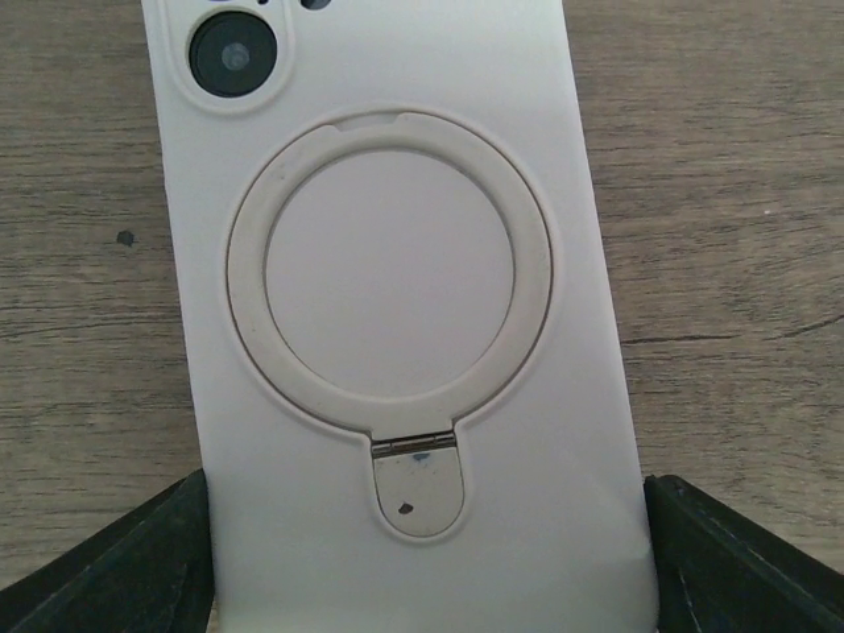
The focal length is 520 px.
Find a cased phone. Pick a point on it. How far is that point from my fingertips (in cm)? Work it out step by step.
Where the fingertips would meet: pixel (430, 509), depth ≈ 9.5 cm
Cased phone: pixel (420, 462), depth ≈ 8.5 cm
Ahead = object depth − fingertip depth = 8.5 − 9.5 = -1.0 cm
Right of the fingertips ≈ -0.2 cm
Down from the fingertips ≈ -1.1 cm
Distance = √(ahead² + right² + down²) = √((-1.0)² + (-0.2)² + (-1.1)²) = 1.5 cm
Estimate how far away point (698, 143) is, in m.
0.105
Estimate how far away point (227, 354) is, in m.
0.085
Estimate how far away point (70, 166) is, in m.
0.101
